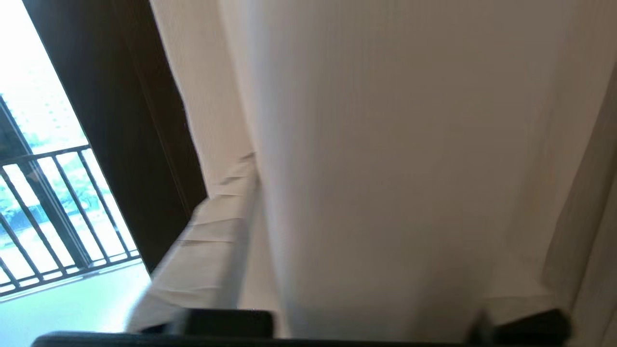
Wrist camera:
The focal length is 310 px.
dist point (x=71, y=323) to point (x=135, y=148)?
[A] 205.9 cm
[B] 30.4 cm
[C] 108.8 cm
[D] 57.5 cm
[A] 205.9 cm

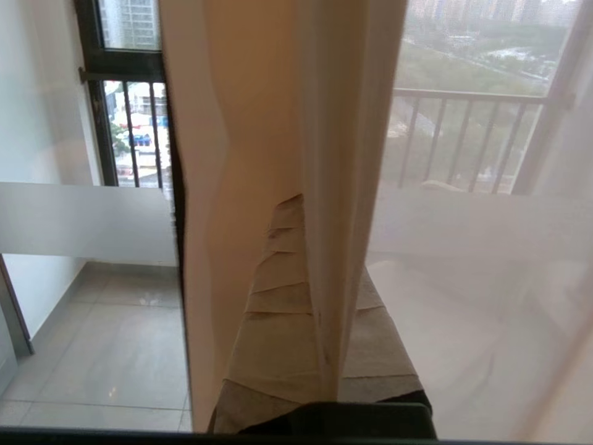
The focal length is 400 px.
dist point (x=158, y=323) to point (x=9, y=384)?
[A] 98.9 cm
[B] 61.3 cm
[B] 61.3 cm

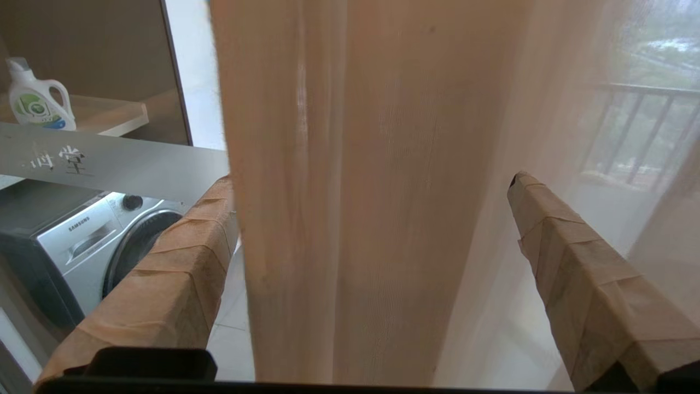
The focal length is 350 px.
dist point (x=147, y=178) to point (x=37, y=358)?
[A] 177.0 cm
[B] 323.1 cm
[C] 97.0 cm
[C] 97.0 cm

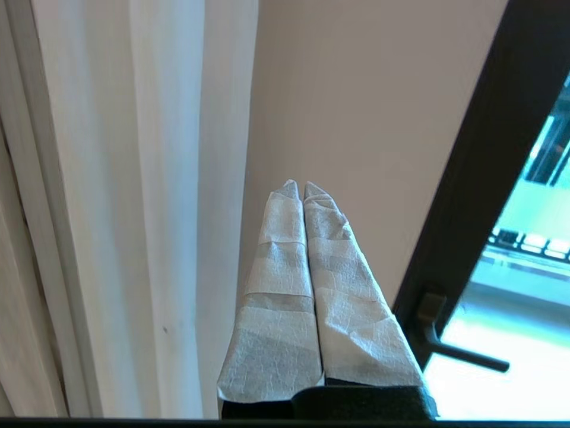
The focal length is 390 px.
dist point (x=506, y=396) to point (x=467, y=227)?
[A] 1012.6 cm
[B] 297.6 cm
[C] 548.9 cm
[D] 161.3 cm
[D] 161.3 cm

